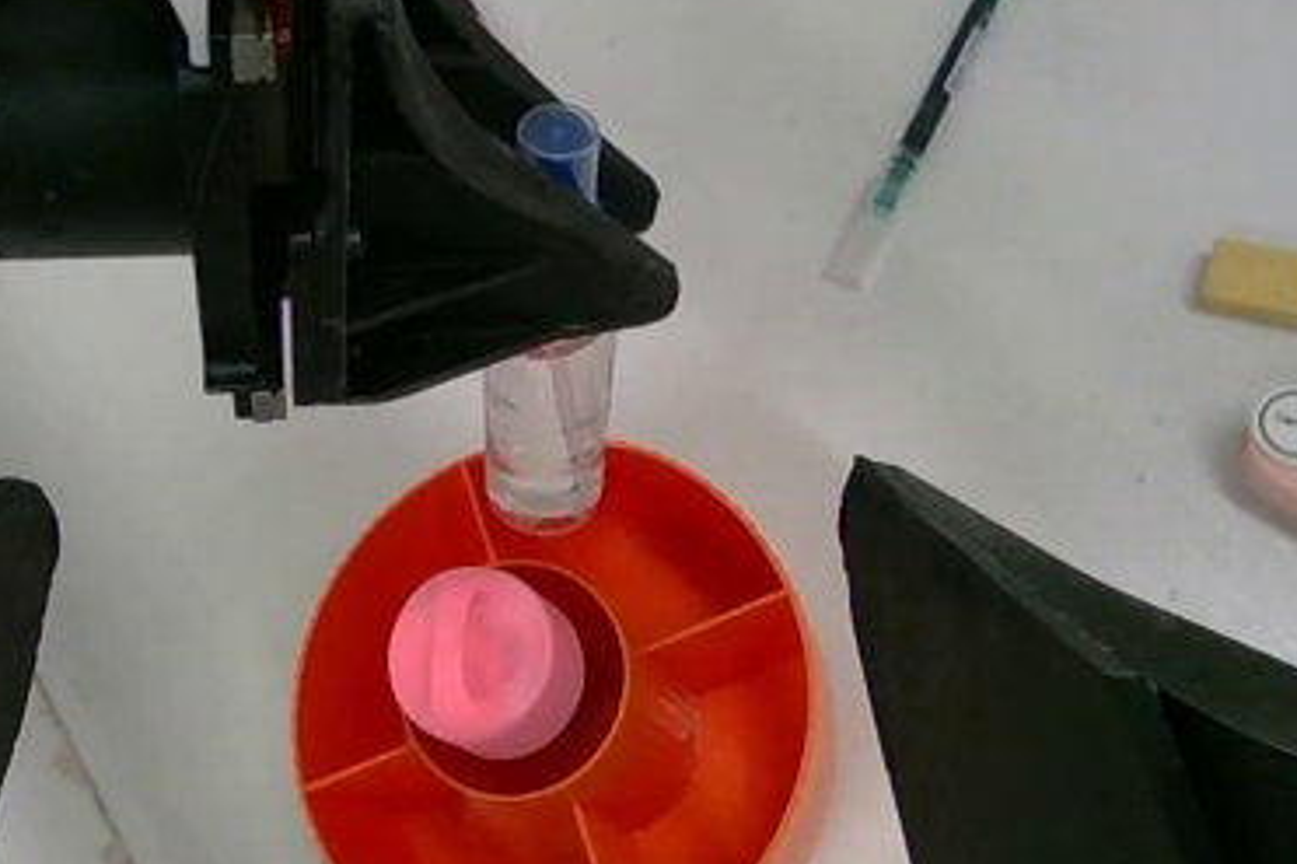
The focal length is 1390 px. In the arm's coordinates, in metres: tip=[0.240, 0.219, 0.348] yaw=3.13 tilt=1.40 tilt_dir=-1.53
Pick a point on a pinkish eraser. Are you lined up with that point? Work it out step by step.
Pinkish eraser: pixel (480, 662)
Where the gripper would land if it went straight down: (771, 854)
Offset right in the picture ≈ -0.053 m
Offset up in the picture ≈ 0.034 m
Picture right, in the arm's axes = (cos(yaw), sin(yaw)) = (cos(3.13), sin(3.13)) = (-1.000, 0.012)
Picture up, in the arm's axes = (-sin(yaw), cos(yaw)) = (-0.012, -1.000)
Move = offset right × picture right + offset up × picture up = -0.053 × (-1.000, 0.012) + 0.034 × (-0.012, -1.000) = (0.053, -0.035) m
Target = tip + move = (0.240, 0.219) + (0.053, -0.035) = (0.293, 0.184) m
Length of the move = √(0.053² + (-0.035)²) = 0.064 m
Lined up (within 0.02 m)? 0.064 ≥ 0.02, so no
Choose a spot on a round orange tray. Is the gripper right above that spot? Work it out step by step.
Round orange tray: pixel (613, 841)
Where the gripper would land if it went straight down: (771, 854)
Offset right in the picture ≈ -0.043 m
Offset up in the picture ≈ 0.007 m
Picture right, in the arm's axes = (cos(yaw), sin(yaw)) = (cos(3.13), sin(3.13)) = (-1.000, 0.012)
Picture up, in the arm's axes = (-sin(yaw), cos(yaw)) = (-0.012, -1.000)
Move = offset right × picture right + offset up × picture up = -0.043 × (-1.000, 0.012) + 0.007 × (-0.012, -1.000) = (0.043, -0.008) m
Target = tip + move = (0.240, 0.219) + (0.043, -0.008) = (0.283, 0.211) m
Length of the move = √(0.043² + (-0.008)²) = 0.044 m
Lined up (within 0.02 m)? 0.044 ≥ 0.02, so no
